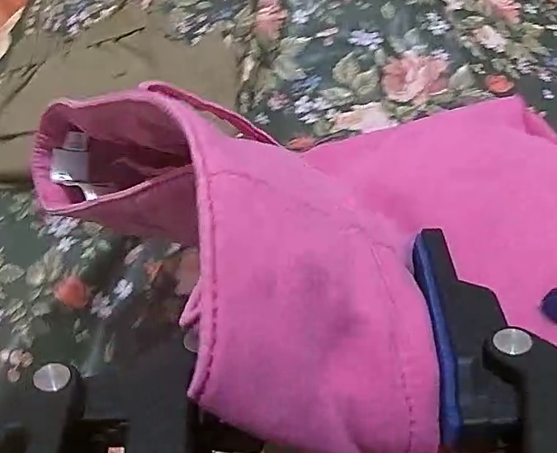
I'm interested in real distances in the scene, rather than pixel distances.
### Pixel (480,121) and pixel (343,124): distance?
approximately 11.3cm

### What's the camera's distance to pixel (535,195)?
approximately 26.6cm

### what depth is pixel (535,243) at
approximately 24.3cm

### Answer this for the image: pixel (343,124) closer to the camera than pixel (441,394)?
no

